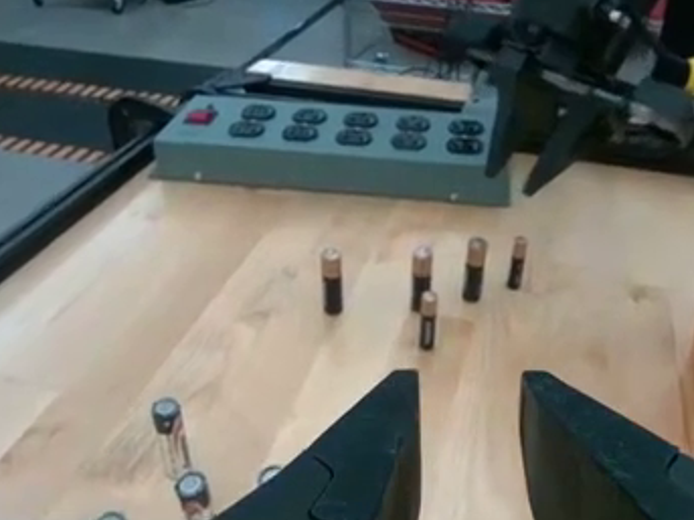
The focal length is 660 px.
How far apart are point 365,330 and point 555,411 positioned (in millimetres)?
387

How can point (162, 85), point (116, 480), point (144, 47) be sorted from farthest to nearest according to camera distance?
point (144, 47), point (162, 85), point (116, 480)

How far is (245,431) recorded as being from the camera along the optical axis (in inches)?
15.65

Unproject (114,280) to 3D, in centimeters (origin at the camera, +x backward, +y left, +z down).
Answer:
(-53.2, 18.0, 1.6)

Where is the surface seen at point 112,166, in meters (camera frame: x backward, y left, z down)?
(-0.651, 0.220, -0.088)

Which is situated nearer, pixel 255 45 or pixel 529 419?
pixel 529 419

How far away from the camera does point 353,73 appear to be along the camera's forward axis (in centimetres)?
89.8

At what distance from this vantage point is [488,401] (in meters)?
0.409

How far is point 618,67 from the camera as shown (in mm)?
425

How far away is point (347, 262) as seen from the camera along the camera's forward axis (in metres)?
0.543

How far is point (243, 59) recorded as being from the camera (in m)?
3.616

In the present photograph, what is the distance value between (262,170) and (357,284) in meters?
0.181

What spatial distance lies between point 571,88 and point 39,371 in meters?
0.403

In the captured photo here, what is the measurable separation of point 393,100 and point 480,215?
23.6 cm

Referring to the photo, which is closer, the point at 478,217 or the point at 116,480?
the point at 116,480

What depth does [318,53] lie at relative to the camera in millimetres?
3498

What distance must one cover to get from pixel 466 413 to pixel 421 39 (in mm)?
2934

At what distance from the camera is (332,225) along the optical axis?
59.1 centimetres

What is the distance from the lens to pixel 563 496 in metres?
0.081

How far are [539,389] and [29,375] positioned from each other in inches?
16.74

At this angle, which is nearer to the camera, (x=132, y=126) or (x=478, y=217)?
(x=478, y=217)

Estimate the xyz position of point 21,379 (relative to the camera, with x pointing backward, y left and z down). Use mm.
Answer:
(-442, 209, 78)

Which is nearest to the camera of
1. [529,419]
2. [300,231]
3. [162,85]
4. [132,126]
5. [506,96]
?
[529,419]
